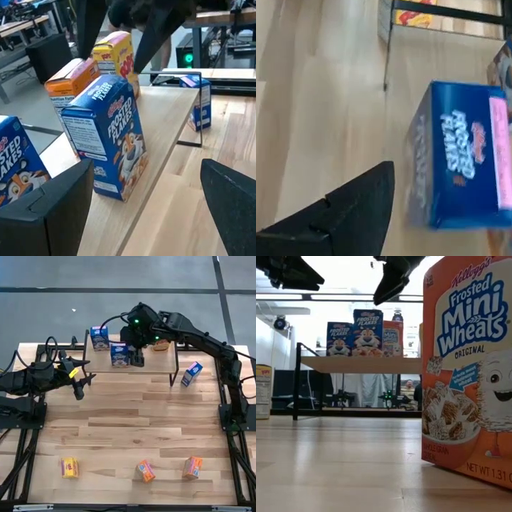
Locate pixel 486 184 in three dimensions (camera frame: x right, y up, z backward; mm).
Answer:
(46, -26, -123)

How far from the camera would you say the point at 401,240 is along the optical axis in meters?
0.233

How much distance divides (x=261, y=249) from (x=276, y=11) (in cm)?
48.7

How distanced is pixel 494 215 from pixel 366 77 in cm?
34.9

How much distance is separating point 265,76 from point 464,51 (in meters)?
0.285

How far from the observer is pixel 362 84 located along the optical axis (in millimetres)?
438

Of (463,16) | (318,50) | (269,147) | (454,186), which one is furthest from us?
(318,50)

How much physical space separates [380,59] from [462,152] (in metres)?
0.348

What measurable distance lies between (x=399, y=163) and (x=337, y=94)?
20.9 centimetres

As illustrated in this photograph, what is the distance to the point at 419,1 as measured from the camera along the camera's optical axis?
373 mm

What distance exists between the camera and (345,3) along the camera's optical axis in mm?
481

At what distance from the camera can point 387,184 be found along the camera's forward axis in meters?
0.096

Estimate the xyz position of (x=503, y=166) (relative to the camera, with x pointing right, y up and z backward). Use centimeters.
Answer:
(5.6, -1.8, -12.6)

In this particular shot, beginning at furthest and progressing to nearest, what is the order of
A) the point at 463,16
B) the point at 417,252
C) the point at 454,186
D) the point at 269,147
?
the point at 269,147, the point at 463,16, the point at 417,252, the point at 454,186

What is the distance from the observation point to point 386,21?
1.356ft

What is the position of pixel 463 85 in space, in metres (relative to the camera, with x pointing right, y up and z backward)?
(0.040, 0.022, -0.140)

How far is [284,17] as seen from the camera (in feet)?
1.527

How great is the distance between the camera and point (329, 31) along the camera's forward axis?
0.463 metres

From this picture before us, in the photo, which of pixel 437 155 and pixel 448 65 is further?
pixel 448 65

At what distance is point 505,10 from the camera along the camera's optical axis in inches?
19.14

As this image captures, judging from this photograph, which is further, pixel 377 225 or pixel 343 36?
pixel 343 36

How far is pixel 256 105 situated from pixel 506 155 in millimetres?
370

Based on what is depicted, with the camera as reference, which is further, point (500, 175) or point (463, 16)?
point (463, 16)
